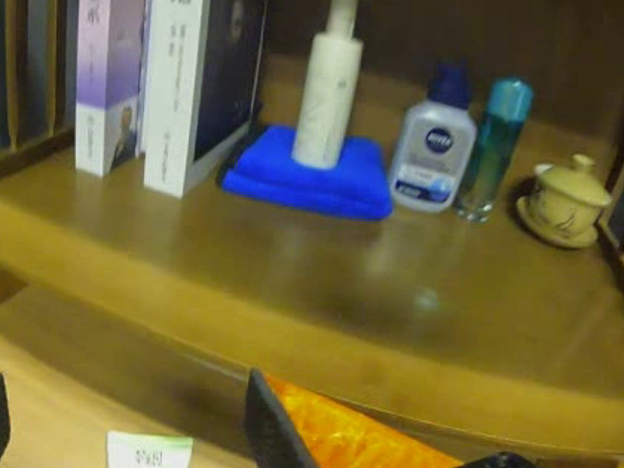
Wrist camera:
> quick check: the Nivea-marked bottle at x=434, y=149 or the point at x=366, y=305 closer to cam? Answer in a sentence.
Of the Nivea-marked bottle at x=434, y=149 and the point at x=366, y=305, the camera is closer to the point at x=366, y=305.
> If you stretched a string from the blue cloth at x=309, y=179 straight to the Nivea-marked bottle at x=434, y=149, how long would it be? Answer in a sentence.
As the crow flies, the blue cloth at x=309, y=179 to the Nivea-marked bottle at x=434, y=149 is 4.2 inches.
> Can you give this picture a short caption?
Books and toiletries on a wooden shelf
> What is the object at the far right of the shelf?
A small lidded cup on a saucer.
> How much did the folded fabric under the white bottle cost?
I can't tell its price from the photo.
